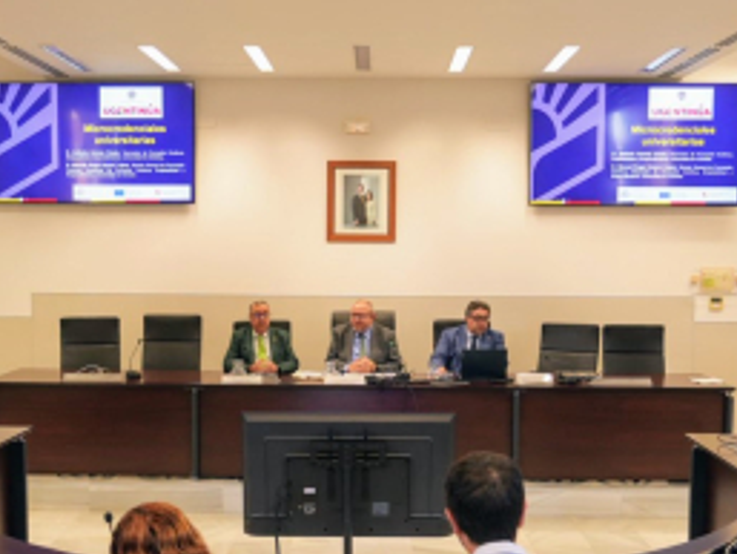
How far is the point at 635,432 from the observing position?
668cm

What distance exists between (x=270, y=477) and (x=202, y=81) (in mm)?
5743

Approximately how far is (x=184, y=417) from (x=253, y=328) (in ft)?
3.45

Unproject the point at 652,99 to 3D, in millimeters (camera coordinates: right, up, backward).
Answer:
(2222, 1380, -8380)

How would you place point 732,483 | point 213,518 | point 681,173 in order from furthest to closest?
1. point 681,173
2. point 213,518
3. point 732,483

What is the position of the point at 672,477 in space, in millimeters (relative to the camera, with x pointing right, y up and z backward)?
(1955, -1298, -6708)

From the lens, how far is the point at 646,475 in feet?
22.0

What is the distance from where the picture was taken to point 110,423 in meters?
6.65

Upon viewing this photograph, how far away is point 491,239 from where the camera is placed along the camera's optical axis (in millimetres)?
8629

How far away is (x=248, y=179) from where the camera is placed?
865cm

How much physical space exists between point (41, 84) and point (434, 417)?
607cm

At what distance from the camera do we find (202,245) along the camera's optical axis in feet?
28.4

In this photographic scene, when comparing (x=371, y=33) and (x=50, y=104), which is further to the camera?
(x=50, y=104)

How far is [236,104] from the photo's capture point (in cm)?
862

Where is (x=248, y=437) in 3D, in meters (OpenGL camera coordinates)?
(-0.40, -0.53, -3.41)

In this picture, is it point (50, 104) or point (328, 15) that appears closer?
point (328, 15)

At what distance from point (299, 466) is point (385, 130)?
555cm

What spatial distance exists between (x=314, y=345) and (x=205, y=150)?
1829mm

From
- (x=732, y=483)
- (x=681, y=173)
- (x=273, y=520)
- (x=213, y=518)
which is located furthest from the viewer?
(x=681, y=173)

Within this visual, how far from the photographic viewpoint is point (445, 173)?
8.63 m

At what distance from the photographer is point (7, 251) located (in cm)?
863

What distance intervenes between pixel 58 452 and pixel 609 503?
3518 millimetres

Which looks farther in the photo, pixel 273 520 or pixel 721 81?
pixel 721 81
